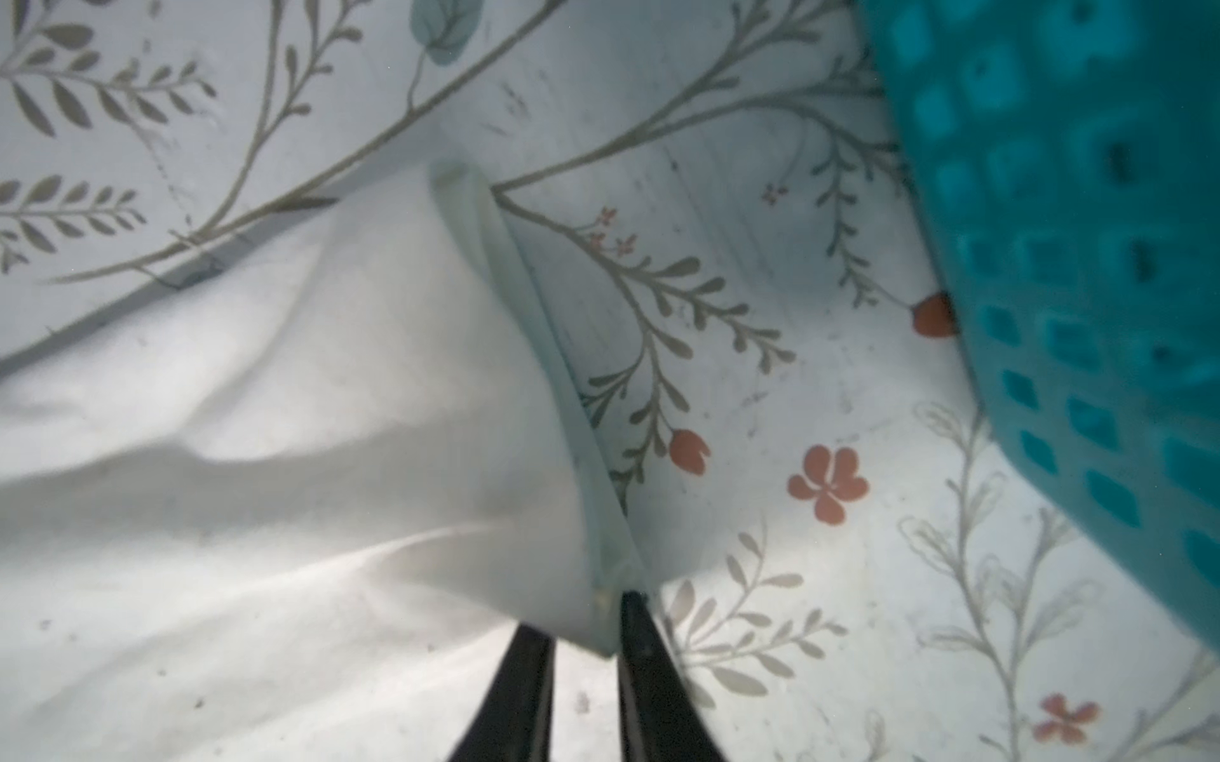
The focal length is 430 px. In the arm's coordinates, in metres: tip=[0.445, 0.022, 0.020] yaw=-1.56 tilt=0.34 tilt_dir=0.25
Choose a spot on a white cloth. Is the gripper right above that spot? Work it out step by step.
White cloth: pixel (222, 614)
Going straight down, the gripper lands at: (584, 615)
Gap right in the picture ≈ -0.087 m
Gap up in the picture ≈ -0.006 m
Picture right, in the arm's axes = (cos(yaw), sin(yaw)) = (cos(-1.56), sin(-1.56)) = (0.011, -1.000)
Picture up, in the arm's axes = (-sin(yaw), cos(yaw)) = (1.000, 0.011)
Move = gap right × picture right + gap up × picture up = -0.087 × (0.011, -1.000) + (-0.006) × (1.000, 0.011) = (-0.007, 0.087) m
Goal = tip + move = (0.445, 0.022) + (-0.007, 0.087) = (0.438, 0.109) m
Distance to move = √((-0.007)² + 0.087²) = 0.087 m
Lined up (within 0.02 m)? 0.087 ≥ 0.02, so no
